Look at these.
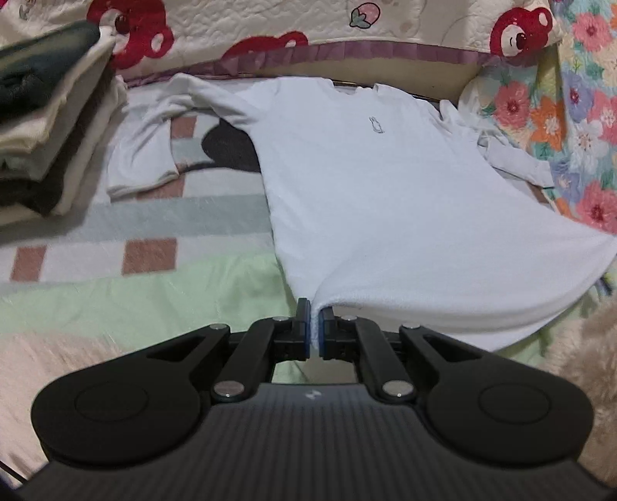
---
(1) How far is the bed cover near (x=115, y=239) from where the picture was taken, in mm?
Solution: approximately 302 mm
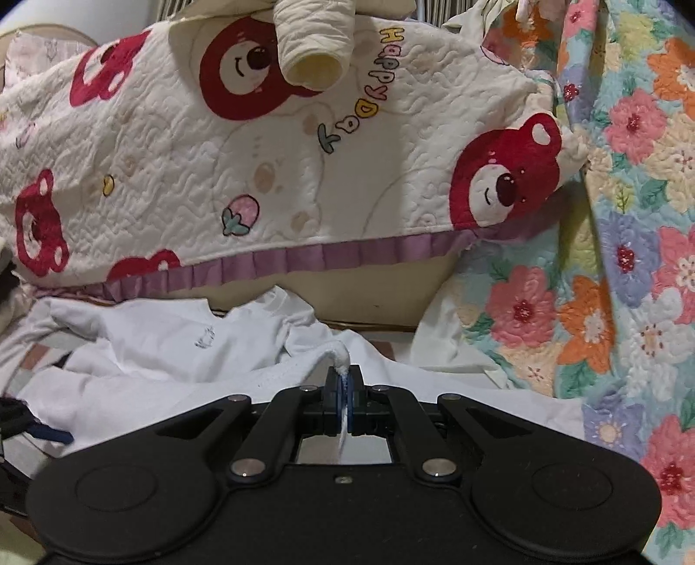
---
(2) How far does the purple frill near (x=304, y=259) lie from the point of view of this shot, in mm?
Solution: approximately 531 mm
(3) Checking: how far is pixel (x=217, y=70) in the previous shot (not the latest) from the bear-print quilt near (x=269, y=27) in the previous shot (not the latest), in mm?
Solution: approximately 156 mm
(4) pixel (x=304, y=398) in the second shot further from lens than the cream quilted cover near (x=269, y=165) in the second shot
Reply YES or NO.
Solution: NO
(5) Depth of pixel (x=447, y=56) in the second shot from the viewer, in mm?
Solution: approximately 408 mm
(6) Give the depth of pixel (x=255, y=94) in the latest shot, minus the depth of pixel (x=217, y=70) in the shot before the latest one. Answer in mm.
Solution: -126 mm
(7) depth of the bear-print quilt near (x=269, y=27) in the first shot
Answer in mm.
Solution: approximately 491 mm
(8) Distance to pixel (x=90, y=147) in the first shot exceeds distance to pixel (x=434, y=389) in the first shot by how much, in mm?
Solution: approximately 292 mm
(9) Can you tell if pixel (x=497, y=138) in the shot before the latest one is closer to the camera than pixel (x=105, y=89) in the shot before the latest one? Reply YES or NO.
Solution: NO
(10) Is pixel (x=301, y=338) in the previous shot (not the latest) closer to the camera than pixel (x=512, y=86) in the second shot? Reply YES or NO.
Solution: YES
